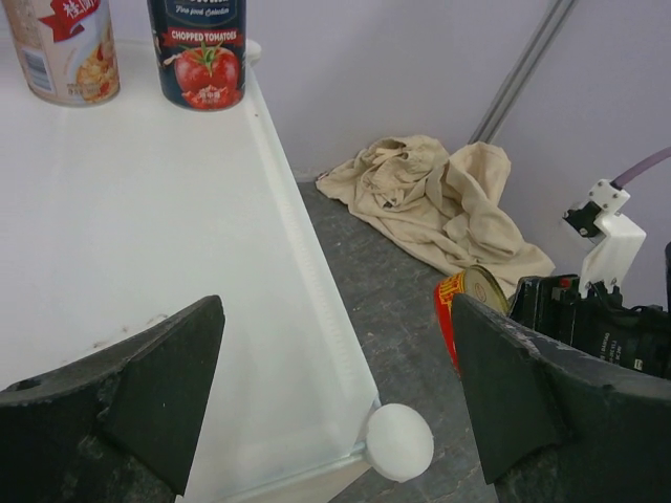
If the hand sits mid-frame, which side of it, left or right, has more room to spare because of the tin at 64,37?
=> right
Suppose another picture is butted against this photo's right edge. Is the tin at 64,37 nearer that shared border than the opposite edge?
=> no
